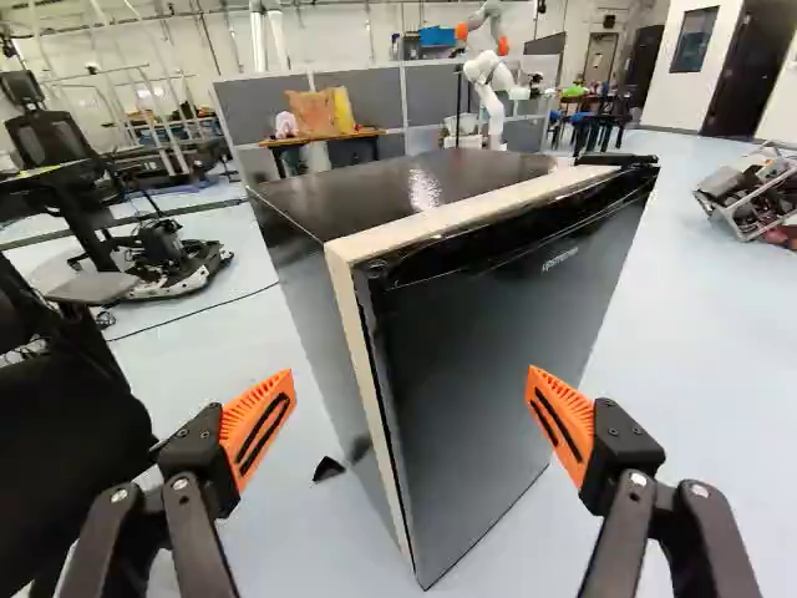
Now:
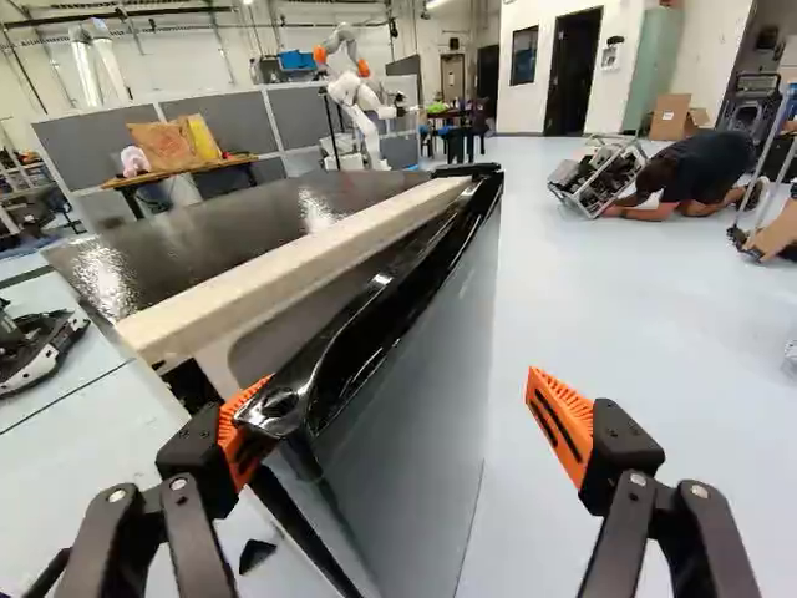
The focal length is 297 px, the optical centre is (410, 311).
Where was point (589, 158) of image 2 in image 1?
[757, 169]
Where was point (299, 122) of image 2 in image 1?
[428, 100]
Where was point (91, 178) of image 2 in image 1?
[251, 136]
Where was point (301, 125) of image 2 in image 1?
[429, 102]
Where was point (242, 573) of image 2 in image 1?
[315, 480]
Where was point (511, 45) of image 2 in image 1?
[679, 27]
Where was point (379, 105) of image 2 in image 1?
[512, 85]
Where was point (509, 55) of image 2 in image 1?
[675, 38]
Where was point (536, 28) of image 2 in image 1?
[715, 8]
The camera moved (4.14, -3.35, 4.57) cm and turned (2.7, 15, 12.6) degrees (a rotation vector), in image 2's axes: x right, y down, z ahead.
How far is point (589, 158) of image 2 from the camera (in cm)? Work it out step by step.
Same point in image 1: (757, 169)
Lens distortion: too large to triangulate
Depth ≈ 223.1 cm
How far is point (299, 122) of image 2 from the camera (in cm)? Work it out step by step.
Same point in image 1: (428, 100)
Lens distortion: small
Corrected for the turn = (428, 100) rotated by (-2.7, -15, -12.6) degrees = (305, 122)
Shift in x = 305 - 299 = 6 px, too small to triangulate
Depth ≈ 273.6 cm
